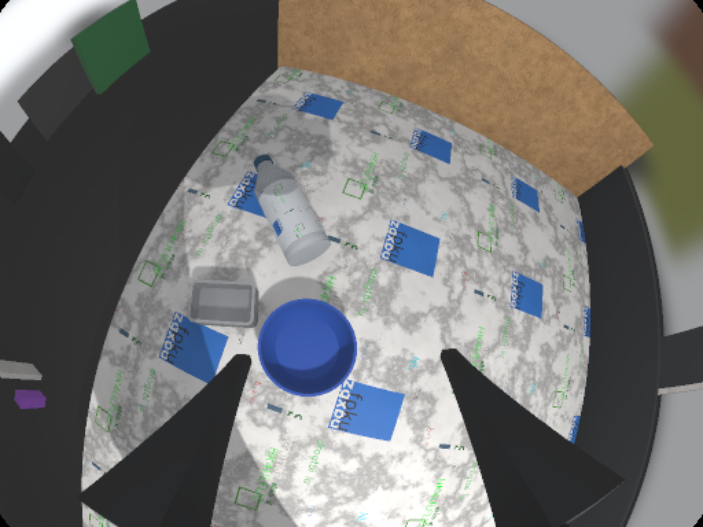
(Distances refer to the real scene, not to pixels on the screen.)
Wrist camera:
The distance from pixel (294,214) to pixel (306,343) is 17 cm.
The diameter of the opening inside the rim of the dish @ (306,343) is 11 cm.
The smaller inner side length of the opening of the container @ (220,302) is 5 cm.
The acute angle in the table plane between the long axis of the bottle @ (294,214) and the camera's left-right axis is 60°.
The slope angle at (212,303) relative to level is 0°.
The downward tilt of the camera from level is 68°.
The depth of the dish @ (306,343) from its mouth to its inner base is 4 cm.
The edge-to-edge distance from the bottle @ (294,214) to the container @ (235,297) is 5 cm.
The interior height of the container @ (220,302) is 3 cm.
